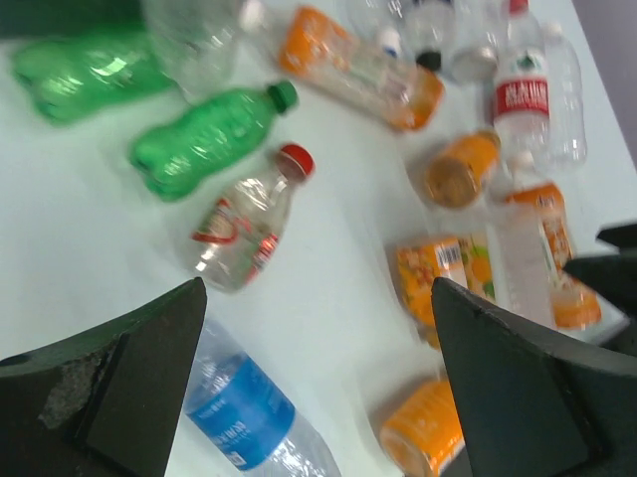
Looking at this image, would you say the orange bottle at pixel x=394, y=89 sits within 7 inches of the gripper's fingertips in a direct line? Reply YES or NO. NO.
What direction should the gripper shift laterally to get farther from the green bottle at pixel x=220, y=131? Right.
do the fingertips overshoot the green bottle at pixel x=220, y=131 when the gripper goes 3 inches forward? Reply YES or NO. NO.
